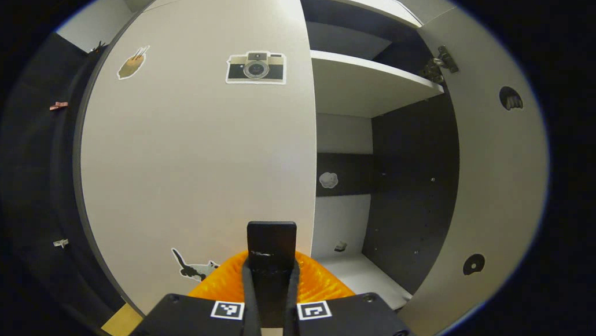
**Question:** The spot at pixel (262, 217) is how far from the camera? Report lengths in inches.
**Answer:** roughly 5.3 inches

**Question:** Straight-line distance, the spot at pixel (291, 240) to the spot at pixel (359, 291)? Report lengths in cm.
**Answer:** roughly 37.3 centimetres

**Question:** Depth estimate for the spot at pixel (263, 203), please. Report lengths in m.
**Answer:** roughly 0.135 metres

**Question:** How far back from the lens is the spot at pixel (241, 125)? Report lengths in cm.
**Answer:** roughly 13.0 centimetres

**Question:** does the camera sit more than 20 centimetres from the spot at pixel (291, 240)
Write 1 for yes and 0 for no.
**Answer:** 0

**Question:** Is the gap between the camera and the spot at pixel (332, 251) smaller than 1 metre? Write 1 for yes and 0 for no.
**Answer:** 1

